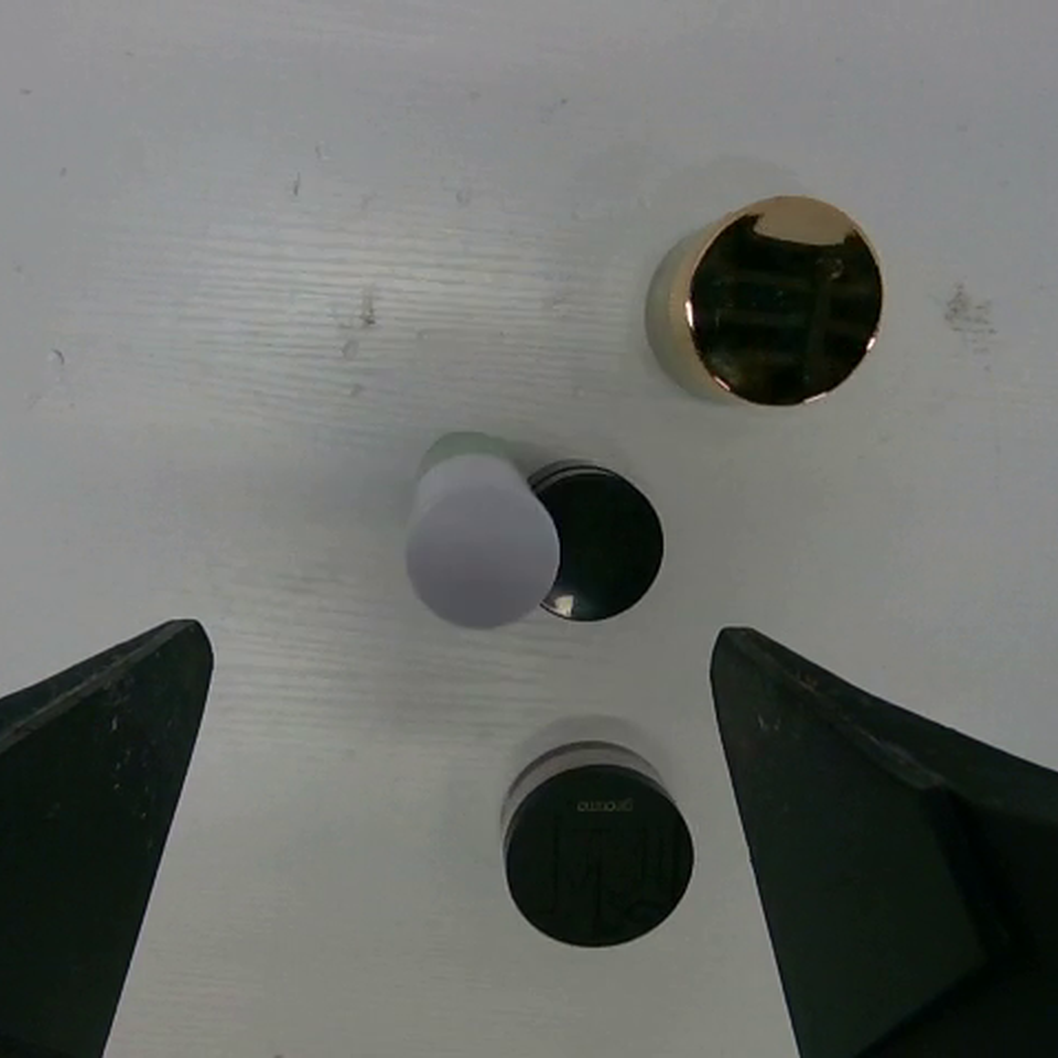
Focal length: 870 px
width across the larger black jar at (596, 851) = 59mm
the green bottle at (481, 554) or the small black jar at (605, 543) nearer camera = the green bottle
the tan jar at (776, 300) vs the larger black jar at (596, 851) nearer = the tan jar
